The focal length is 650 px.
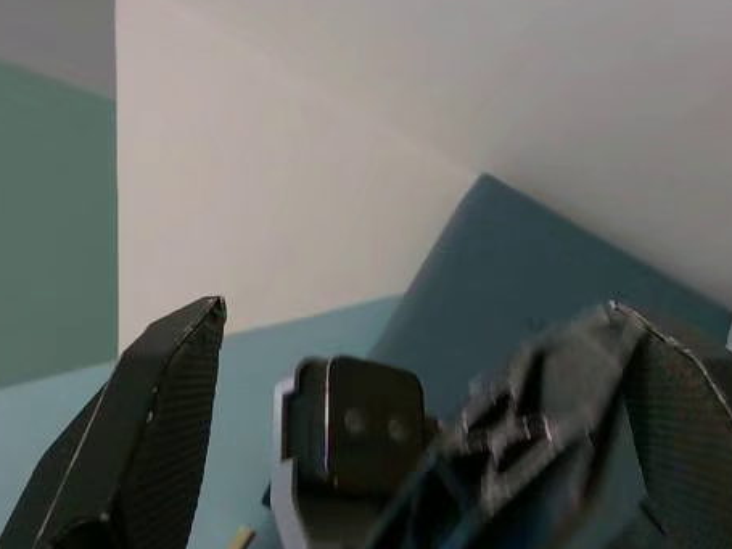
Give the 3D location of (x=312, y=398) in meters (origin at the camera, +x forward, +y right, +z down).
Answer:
(0.201, -0.016, 0.037)

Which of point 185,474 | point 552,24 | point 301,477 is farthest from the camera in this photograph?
point 552,24

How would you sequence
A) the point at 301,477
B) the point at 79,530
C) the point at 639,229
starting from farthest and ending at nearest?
the point at 639,229 → the point at 301,477 → the point at 79,530

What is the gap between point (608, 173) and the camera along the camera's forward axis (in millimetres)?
873

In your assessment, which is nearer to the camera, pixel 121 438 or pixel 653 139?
pixel 121 438

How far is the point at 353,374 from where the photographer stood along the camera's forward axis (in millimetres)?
206

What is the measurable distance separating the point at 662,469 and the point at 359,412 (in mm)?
115

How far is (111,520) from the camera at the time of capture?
6.9cm

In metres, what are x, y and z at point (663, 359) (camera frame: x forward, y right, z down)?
(0.090, 0.041, 0.012)

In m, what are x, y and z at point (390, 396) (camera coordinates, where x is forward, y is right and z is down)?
(0.205, 0.007, 0.038)

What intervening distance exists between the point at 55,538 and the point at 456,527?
5.5 centimetres

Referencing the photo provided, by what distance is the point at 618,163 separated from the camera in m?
0.856

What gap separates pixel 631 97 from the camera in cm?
78.4

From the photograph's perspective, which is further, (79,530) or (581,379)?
(581,379)

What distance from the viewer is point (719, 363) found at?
0.083 metres

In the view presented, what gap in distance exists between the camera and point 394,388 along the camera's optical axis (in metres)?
0.207

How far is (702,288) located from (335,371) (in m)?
0.874

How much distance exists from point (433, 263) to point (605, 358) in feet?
2.898

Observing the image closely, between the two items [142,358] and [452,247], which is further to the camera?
[452,247]

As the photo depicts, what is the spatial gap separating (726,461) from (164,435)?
6.8 cm

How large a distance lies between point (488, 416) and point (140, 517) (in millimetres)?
53

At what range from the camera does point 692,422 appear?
0.276 feet

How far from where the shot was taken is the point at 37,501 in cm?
7.0
